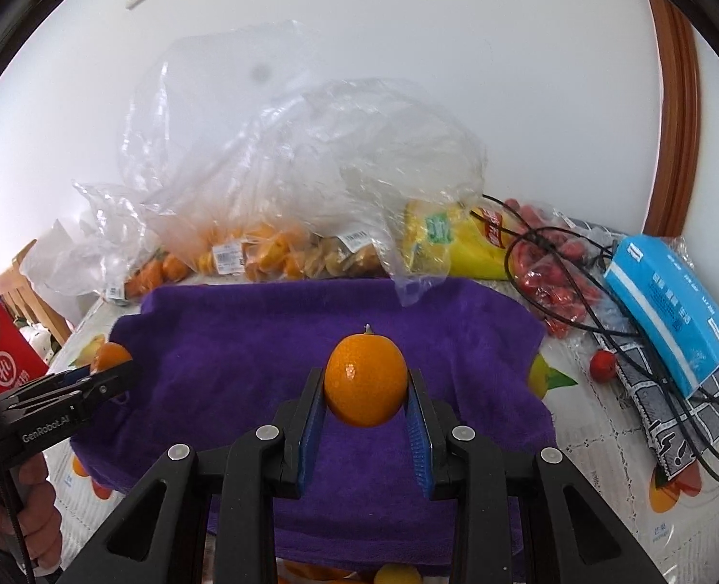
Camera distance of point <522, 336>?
~20.3 cm
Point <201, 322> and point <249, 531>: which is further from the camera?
Point <201, 322>
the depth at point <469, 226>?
~29.2 cm
